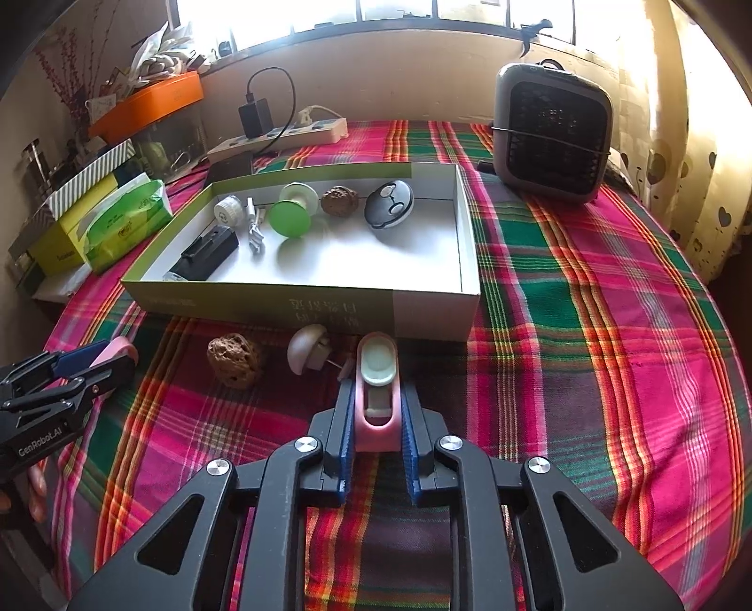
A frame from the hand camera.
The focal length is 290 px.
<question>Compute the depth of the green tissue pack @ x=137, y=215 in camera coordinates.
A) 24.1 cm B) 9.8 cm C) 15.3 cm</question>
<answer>A)</answer>
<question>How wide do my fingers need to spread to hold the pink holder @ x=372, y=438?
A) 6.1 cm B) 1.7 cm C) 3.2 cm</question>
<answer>B)</answer>
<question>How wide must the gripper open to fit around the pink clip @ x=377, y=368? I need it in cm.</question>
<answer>1.7 cm</answer>
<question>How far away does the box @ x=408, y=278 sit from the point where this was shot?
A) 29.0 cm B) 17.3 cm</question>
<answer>B)</answer>
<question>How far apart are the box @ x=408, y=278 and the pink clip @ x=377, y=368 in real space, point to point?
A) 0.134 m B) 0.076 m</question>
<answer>B)</answer>
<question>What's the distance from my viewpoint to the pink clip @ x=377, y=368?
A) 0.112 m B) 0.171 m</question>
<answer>A)</answer>
